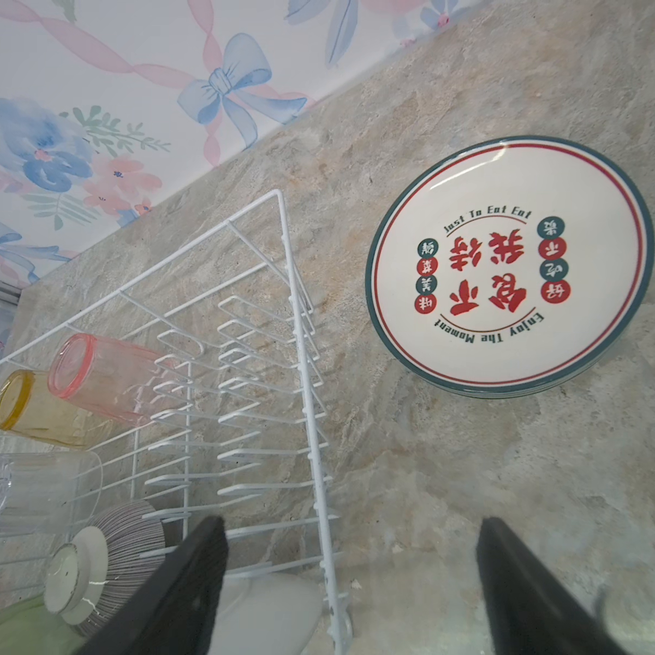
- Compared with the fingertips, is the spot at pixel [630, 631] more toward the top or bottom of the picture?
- bottom
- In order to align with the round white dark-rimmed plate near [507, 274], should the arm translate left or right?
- right
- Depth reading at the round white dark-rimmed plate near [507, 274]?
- about 0.29 metres
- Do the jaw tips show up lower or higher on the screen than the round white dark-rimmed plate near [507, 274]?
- lower
